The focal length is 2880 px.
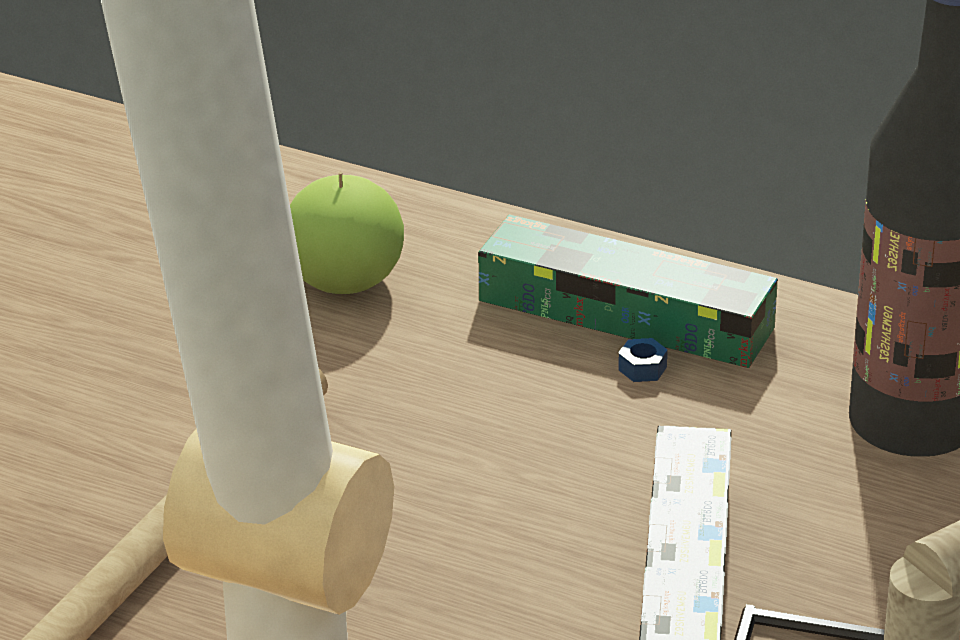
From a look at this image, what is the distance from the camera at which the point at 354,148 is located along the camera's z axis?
372.3 cm

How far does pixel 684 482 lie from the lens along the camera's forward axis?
5.206 feet

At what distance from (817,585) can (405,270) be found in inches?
15.27

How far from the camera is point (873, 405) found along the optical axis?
1663mm

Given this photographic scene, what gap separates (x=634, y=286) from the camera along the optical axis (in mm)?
1747

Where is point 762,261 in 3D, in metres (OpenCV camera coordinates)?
(0.344, -0.071, 3.501)

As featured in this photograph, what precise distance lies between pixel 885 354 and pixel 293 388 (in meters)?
0.495

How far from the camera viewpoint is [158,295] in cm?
181.1

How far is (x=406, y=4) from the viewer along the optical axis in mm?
4036

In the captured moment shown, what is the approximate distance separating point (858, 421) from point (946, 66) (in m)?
0.240

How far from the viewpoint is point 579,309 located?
177.1 centimetres

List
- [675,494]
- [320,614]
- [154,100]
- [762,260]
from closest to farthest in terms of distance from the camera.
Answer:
[154,100] < [320,614] < [675,494] < [762,260]

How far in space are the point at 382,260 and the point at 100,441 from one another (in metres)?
0.215

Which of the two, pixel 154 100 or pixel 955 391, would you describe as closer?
pixel 154 100

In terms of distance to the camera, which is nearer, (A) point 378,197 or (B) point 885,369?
(B) point 885,369

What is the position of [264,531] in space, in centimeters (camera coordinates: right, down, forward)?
(-9.8, 9.6, 130.3)

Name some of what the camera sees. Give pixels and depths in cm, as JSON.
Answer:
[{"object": "box", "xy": [628, 290], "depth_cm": 174.7}]

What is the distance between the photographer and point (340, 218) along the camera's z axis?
5.792 ft
